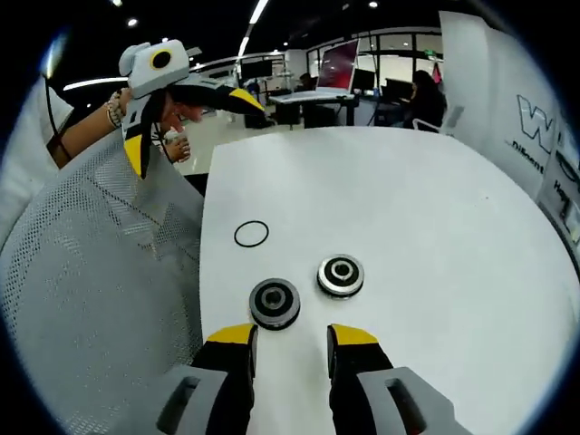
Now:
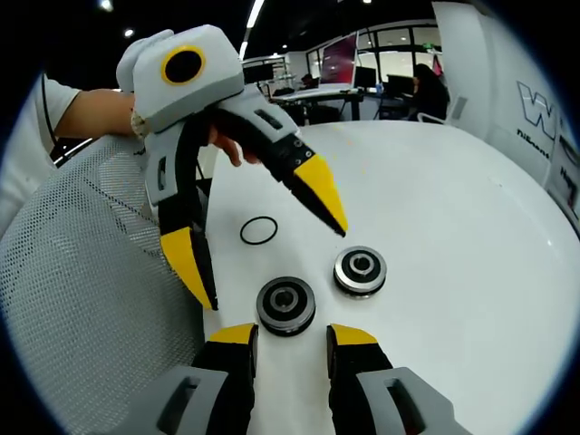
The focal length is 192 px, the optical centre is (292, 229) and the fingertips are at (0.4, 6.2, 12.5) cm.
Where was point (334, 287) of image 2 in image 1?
[318, 289]
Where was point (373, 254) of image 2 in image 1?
[353, 261]
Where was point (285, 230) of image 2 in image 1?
[275, 234]
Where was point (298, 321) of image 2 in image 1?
[285, 317]
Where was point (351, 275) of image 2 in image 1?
[332, 280]
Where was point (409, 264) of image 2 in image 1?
[386, 270]
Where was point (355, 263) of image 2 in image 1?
[336, 269]
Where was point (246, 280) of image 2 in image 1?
[240, 280]
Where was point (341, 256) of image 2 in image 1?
[324, 262]
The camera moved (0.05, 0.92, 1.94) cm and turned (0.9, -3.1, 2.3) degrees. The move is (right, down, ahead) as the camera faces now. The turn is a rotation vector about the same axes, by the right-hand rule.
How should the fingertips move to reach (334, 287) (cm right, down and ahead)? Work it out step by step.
Same point in image 1: (318, 289)
Lens distortion: small
Without the rotation = (318, 289) rotated by (-0.9, 3.1, -2.3) degrees = (331, 292)
Parallax in y = 292 - 287 = 5 px, too small to triangulate
Depth by eye ~ 14.8 cm
Right of the camera ~ 3.4 cm
Down from the camera ~ 4.7 cm
From the fingertips = (right, down, depth) - fingertips = (3.4, 4.7, 14.8) - (0.4, 6.2, 12.5) = (3.0, -1.5, 2.3) cm
Between the fingers? no
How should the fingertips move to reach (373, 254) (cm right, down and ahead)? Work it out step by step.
Same point in image 1: (353, 261)
Lens distortion: small
Without the rotation = (353, 261) rotated by (-0.9, 3.1, -2.3) degrees = (366, 262)
Parallax in y = 262 - 254 = 8 px, too small to triangulate
Depth by eye ~ 14.3 cm
Right of the camera ~ 6.5 cm
Down from the camera ~ 2.0 cm
From the fingertips = (right, down, depth) - fingertips = (6.5, 2.0, 14.3) - (0.4, 6.2, 12.5) = (6.1, -4.2, 1.8) cm
Between the fingers? no
